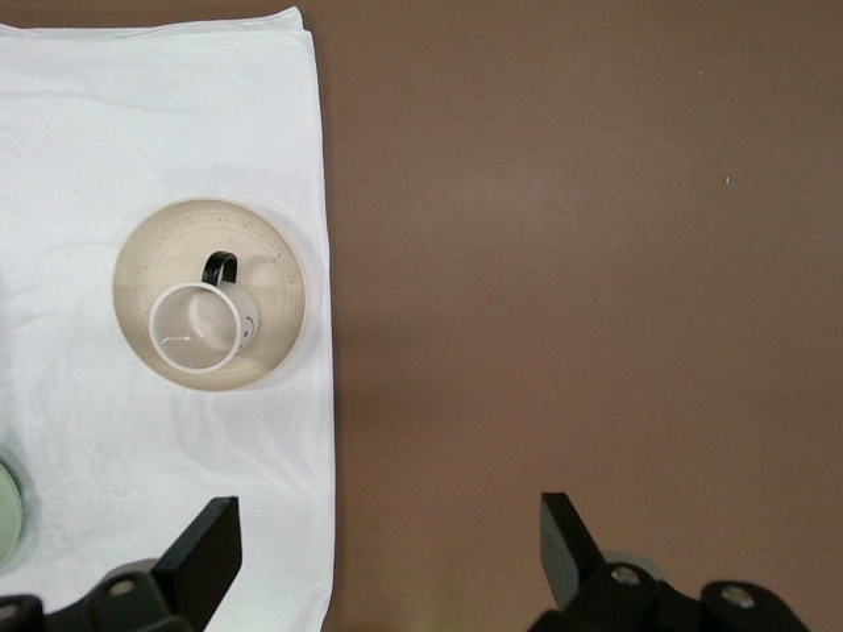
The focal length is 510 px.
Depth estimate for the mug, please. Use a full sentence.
The range from the camera to the mug is 612 millimetres.
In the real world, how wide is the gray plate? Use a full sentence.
The gray plate has a width of 228 millimetres.
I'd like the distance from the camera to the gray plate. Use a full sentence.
Seen from the camera, the gray plate lies at a depth of 601 millimetres.
